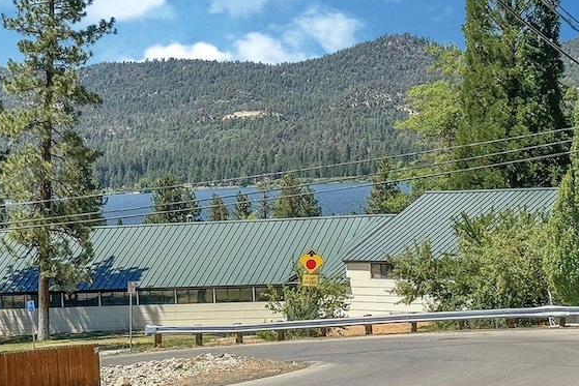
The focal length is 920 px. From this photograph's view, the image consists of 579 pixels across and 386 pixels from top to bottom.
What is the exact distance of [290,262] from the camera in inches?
2046

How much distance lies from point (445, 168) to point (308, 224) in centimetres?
1529

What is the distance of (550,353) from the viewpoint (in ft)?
76.0

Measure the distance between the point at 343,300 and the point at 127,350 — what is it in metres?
9.35

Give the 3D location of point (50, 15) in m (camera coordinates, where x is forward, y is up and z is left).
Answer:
(46.26, 8.97, 12.04)

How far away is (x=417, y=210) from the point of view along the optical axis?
4887 cm

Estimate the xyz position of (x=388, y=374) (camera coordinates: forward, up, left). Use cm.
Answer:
(2089, -413, -227)

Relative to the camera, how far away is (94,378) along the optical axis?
71.9 feet

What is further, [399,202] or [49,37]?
[399,202]

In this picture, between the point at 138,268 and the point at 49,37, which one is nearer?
the point at 49,37

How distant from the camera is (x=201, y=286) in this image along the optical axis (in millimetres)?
50952

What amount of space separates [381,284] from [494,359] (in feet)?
73.6

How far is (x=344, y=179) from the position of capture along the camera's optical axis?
4382 cm

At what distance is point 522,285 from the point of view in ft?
113

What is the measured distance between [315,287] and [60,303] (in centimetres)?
2129

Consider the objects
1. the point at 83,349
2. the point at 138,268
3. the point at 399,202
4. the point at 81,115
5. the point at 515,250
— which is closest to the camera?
the point at 83,349

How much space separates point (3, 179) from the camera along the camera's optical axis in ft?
151

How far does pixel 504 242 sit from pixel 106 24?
75.4 ft

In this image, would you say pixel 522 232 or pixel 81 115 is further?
pixel 81 115

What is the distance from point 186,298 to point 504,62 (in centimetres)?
2479

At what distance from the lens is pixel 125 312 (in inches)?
2055

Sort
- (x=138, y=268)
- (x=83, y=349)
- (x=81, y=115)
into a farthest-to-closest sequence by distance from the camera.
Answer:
(x=138, y=268) > (x=81, y=115) > (x=83, y=349)

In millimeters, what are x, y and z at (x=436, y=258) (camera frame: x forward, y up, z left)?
(41604, -2961, -6673)
